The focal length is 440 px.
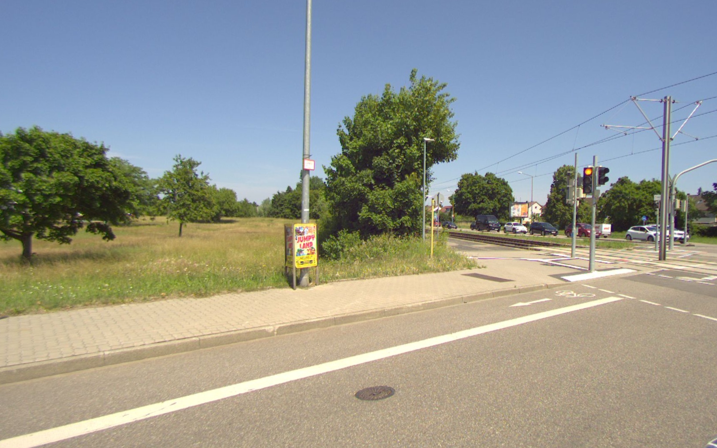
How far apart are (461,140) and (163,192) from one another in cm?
3129

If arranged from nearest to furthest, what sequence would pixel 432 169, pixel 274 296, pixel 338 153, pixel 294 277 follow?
pixel 274 296 → pixel 294 277 → pixel 338 153 → pixel 432 169

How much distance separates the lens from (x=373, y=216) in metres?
21.9

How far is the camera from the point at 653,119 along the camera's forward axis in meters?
19.5

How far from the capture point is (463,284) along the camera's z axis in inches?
376

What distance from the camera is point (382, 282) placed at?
955 cm

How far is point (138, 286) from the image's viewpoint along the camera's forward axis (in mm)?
7947

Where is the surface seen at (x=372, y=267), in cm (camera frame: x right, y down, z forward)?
(35, 107, 1113)

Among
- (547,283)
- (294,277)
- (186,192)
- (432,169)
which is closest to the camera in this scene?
(294,277)

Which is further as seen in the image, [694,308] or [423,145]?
[423,145]

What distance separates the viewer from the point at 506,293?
366 inches

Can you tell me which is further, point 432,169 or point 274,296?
point 432,169

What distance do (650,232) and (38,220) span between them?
43450 millimetres

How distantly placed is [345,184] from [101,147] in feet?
41.1

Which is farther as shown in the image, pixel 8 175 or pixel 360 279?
pixel 8 175

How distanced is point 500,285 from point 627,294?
2.68m

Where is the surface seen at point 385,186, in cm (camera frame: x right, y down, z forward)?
(149, -196, 2374)

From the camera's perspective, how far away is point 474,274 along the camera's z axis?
11315 mm

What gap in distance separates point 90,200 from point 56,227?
129 inches

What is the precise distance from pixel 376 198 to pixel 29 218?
16178mm

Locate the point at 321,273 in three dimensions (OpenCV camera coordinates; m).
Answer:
(-0.82, 1.07, 9.95)

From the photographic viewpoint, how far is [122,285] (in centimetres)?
804

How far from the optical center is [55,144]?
20.8 m
